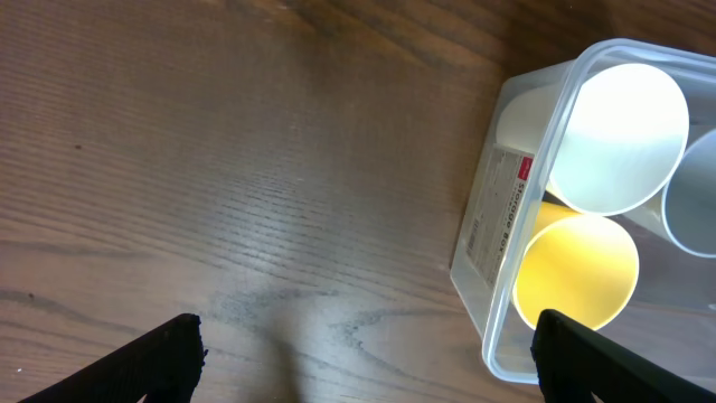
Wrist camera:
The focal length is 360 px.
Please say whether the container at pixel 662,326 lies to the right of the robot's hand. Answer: Yes.
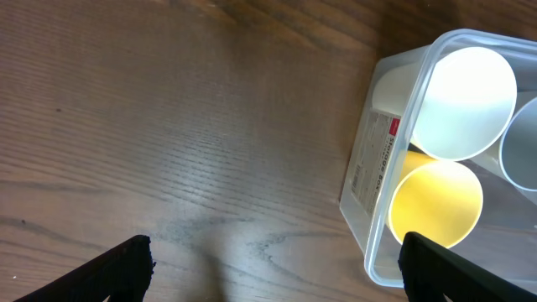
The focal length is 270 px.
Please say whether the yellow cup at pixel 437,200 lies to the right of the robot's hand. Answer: Yes.
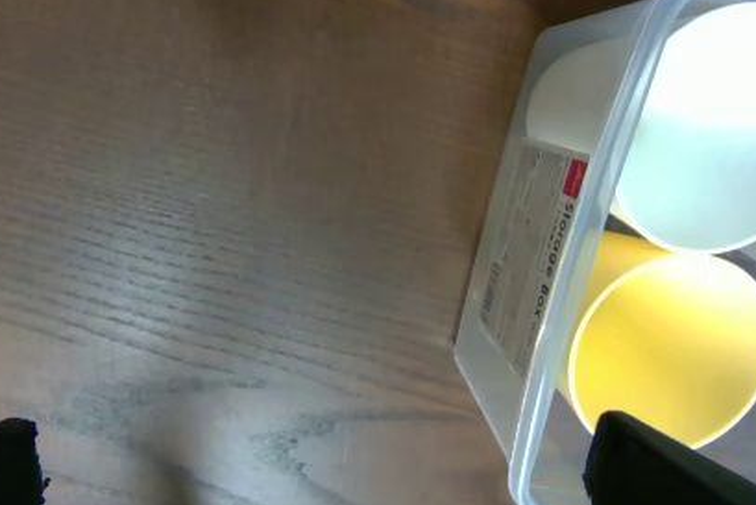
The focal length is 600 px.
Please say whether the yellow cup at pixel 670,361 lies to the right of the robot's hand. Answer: Yes.
